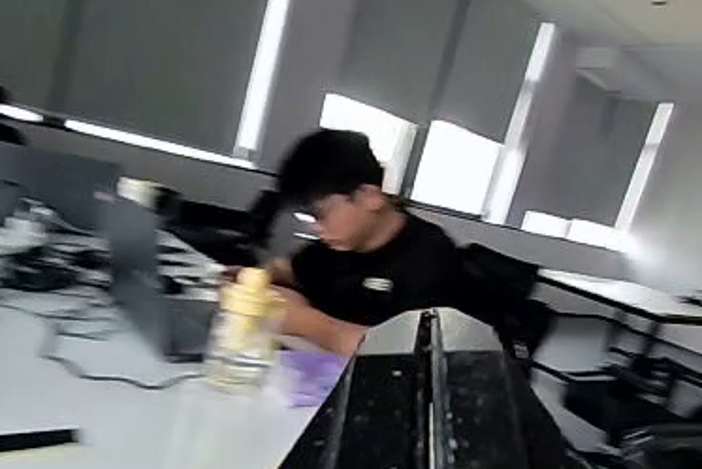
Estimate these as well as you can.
If the bottle located at x=251, y=313 were pushed toward the left edge of the photo, would it get horizontally farther from the laptop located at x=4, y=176? Format: JSON
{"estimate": "no"}
Suppose the bottle located at x=251, y=313 and the laptop switched positions. On which side of the bottle located at x=251, y=313 would the laptop then be, right or left? Format: JSON
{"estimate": "right"}
If a function returns true when its first argument is nearer the camera, does `check(the laptop, the bottle located at x=251, y=313)` return true? Format: JSON
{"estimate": "no"}
Were the two exactly the same model, which would appear tinier in this gripper's view, the bottle located at x=251, y=313 or the laptop? Format: JSON
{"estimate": "the laptop"}
